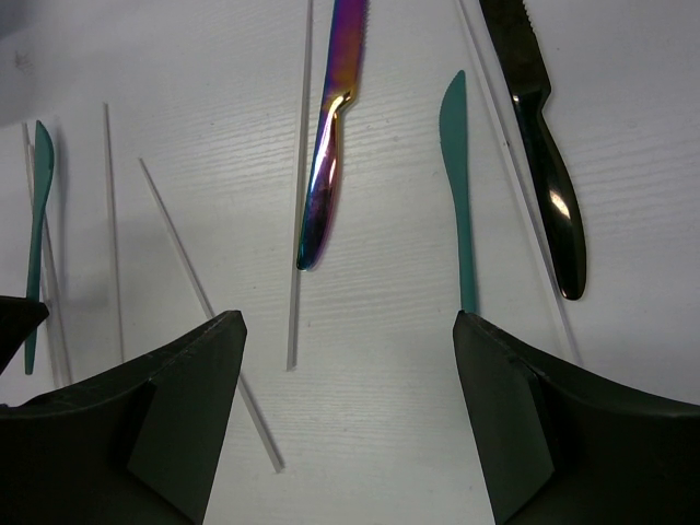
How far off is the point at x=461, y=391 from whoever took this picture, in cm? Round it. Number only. 24
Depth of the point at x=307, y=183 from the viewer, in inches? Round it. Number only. 10
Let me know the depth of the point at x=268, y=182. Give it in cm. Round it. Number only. 27
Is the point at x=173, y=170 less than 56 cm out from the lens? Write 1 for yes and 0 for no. 1
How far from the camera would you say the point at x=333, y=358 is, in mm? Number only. 260
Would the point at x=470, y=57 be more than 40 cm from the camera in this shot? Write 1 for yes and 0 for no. 0
